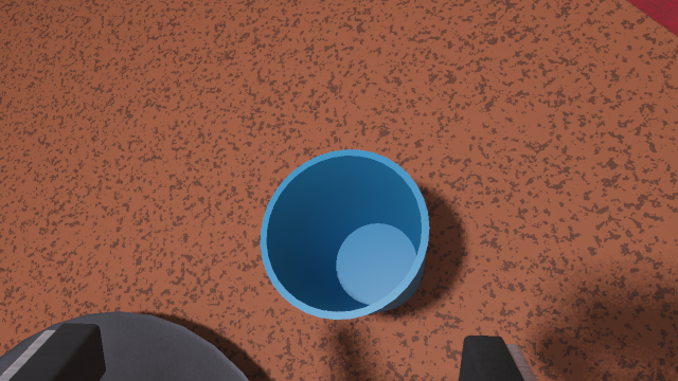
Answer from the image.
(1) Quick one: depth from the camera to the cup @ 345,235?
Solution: 0.278 m
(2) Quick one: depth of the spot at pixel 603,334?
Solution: 0.231 m
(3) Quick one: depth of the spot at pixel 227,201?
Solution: 0.315 m
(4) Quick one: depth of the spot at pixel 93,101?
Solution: 0.381 m
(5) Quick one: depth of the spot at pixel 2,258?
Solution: 0.352 m
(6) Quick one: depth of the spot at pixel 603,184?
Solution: 0.254 m
